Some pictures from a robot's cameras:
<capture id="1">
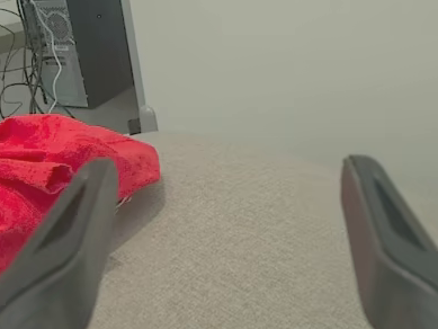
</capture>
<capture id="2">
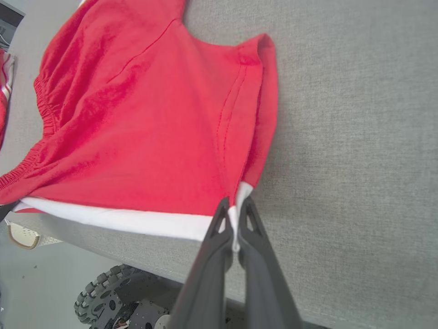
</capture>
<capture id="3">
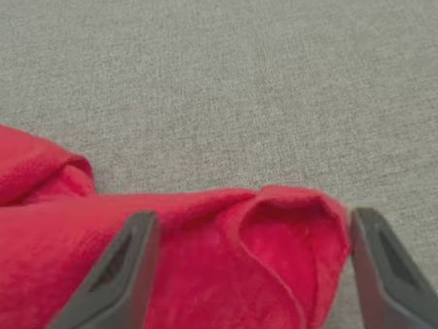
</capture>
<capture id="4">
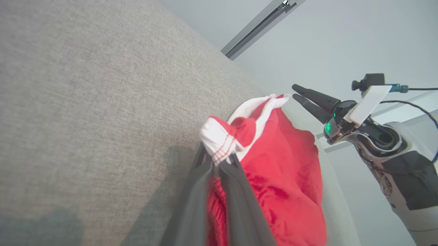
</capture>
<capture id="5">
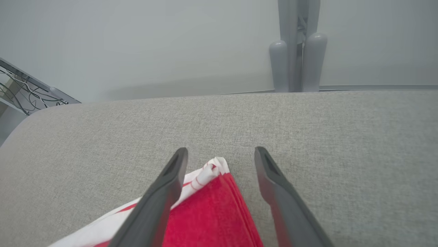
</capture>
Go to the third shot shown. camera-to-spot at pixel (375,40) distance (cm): 20.3
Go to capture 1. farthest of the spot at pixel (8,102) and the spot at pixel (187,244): spot at pixel (8,102)
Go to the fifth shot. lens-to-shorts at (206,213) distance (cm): 12.4
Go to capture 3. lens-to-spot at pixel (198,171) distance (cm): 17.4
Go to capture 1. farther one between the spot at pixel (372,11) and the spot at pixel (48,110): spot at pixel (48,110)
